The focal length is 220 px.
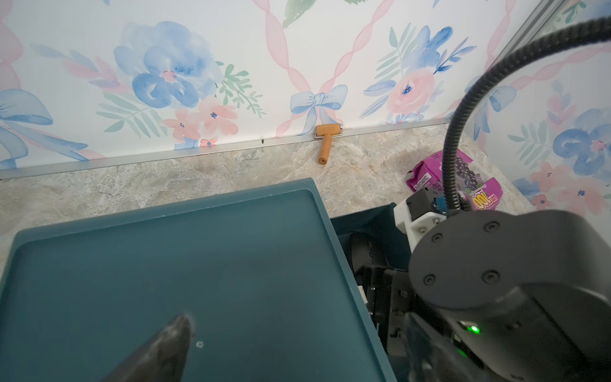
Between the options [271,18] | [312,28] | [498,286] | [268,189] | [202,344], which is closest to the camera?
[498,286]

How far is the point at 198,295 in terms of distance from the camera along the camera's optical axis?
0.437 feet

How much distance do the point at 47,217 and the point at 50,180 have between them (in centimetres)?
7.5

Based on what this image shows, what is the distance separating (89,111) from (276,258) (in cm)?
45.3

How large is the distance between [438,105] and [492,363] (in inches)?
28.97

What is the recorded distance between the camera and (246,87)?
44.4 cm

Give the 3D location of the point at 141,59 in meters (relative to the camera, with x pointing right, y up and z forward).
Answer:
(-0.263, 0.196, 0.351)

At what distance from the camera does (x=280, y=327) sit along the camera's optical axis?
132 mm

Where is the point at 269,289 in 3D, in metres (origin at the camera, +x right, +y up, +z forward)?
(-0.024, -0.060, 0.142)

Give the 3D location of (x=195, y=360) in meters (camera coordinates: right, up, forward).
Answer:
(-0.060, -0.086, 0.116)

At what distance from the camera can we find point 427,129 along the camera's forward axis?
0.662 metres

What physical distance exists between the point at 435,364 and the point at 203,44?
0.460m

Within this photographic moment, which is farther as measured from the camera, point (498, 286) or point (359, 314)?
point (359, 314)

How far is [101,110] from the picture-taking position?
37.9 centimetres

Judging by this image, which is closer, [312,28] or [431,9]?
[312,28]

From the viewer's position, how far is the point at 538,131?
22.77 inches

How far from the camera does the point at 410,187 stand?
52.0 centimetres

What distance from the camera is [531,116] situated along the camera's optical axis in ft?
1.924

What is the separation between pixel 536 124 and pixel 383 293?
67.8 centimetres

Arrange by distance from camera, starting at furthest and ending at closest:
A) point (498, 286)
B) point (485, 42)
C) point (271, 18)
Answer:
point (485, 42), point (271, 18), point (498, 286)

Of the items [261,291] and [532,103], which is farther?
[532,103]

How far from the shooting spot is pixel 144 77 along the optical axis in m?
0.369

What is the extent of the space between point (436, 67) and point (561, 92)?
0.272 meters
